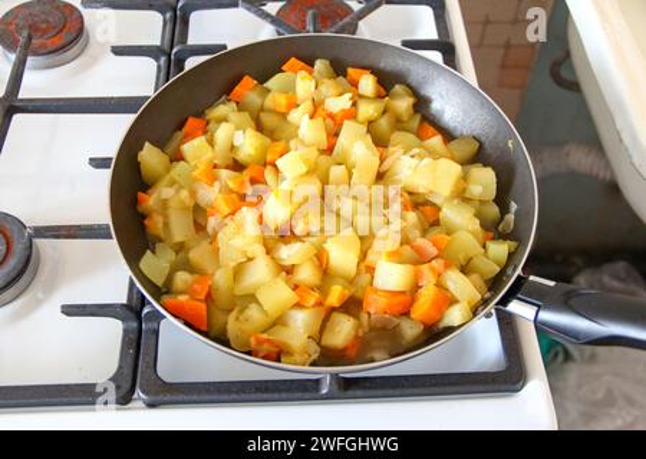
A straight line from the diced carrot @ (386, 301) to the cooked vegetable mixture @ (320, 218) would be 0.071 m long.
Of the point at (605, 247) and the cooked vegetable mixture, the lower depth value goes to the cooked vegetable mixture.
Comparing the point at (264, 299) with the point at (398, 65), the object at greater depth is the point at (398, 65).
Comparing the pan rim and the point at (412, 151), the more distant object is the point at (412, 151).
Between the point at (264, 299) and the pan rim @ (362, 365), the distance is 0.074 m.
